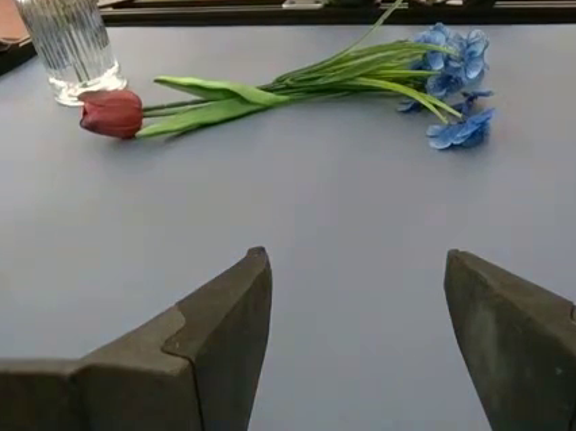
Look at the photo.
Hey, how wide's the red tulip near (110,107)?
41 millimetres
